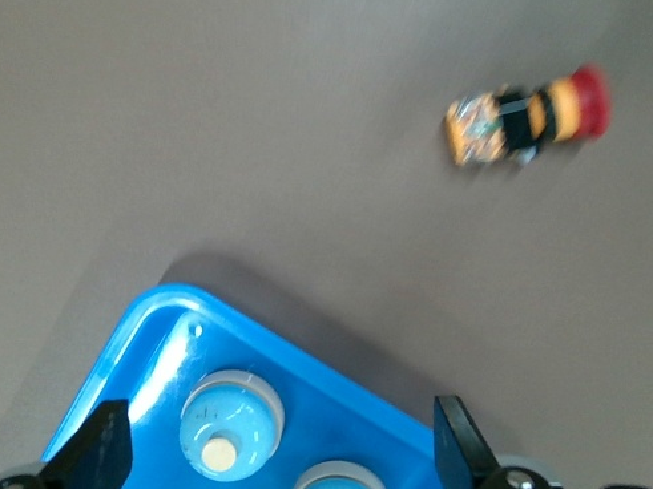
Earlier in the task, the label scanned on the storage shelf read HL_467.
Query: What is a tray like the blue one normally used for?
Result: Holding or carrying things
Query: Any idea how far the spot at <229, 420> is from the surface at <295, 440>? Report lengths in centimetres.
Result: 6.6 cm
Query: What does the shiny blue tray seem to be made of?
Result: It seems to be made of plastic.
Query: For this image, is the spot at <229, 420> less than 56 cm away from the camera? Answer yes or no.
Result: yes
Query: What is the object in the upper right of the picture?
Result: It is a small, blurry item with orange and black sections, a shiny patterned end and a red end.
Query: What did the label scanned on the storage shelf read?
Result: The shelf label read HL_467.
